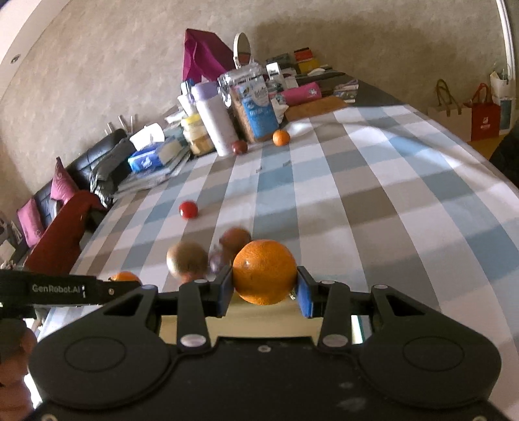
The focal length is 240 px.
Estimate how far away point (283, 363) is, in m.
0.049
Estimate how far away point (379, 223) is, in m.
0.272
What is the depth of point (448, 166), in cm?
29.7
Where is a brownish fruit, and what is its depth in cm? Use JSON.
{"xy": [235, 239], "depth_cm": 29.6}
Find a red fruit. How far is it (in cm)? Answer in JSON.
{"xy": [188, 209], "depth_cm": 40.5}
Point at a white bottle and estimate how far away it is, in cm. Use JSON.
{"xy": [211, 108], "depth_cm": 53.0}
